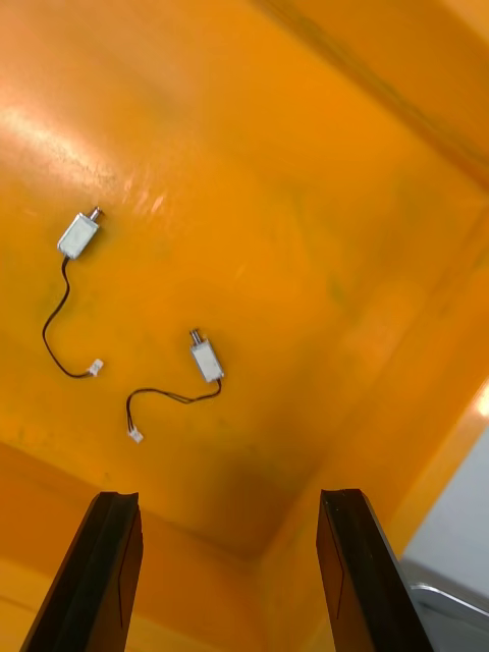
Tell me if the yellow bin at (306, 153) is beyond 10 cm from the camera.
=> yes
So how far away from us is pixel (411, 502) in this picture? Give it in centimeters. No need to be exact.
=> 18 cm
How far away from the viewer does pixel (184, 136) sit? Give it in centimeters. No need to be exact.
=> 21 cm
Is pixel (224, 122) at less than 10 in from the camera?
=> yes
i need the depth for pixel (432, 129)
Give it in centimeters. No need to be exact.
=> 22 cm
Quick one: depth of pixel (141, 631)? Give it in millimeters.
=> 171 mm
